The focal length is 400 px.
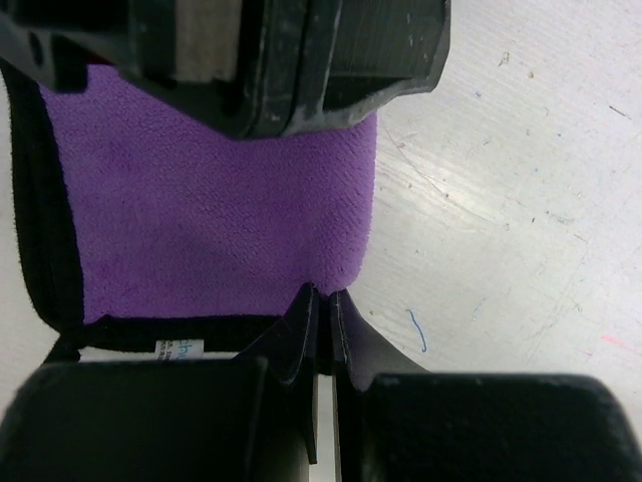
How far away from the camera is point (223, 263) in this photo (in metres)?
0.16

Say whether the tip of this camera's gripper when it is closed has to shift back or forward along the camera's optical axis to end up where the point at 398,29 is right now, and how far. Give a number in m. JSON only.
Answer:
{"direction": "back", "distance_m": 0.071}

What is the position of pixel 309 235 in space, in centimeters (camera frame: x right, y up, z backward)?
(-0.7, 0.4, -14.5)

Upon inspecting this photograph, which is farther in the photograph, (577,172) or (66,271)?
(577,172)

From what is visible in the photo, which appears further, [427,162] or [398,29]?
[427,162]

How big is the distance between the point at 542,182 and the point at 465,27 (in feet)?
0.27

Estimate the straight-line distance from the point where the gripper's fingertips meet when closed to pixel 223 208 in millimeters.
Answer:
52

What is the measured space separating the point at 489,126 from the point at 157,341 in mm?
178

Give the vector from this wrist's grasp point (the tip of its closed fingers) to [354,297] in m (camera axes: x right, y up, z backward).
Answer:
(0.014, -0.006, -0.040)

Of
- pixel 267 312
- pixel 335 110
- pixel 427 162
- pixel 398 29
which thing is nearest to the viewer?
pixel 335 110

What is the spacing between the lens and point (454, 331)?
0.20 metres

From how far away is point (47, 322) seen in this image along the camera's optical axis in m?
0.17

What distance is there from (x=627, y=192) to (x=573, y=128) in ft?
0.14

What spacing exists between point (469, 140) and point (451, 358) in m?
0.11

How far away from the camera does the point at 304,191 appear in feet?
0.47

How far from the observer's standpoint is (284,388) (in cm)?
4.3

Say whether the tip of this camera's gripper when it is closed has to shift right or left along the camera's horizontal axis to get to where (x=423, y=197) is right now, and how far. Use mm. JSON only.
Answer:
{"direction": "right", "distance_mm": 46}

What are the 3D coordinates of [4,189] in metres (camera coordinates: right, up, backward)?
(-0.138, 0.025, -0.166)

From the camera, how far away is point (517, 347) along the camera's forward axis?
0.20 meters

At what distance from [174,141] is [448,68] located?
0.12m

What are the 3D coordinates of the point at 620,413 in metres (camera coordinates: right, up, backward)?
(0.024, -0.014, -0.032)

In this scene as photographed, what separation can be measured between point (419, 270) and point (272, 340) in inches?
4.54

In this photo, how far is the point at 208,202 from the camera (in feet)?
0.50

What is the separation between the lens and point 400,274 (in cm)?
19.0

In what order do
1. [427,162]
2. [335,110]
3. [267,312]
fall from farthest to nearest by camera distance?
[427,162]
[267,312]
[335,110]

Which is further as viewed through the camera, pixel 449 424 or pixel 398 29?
pixel 398 29

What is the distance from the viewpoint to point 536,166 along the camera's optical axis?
0.621ft
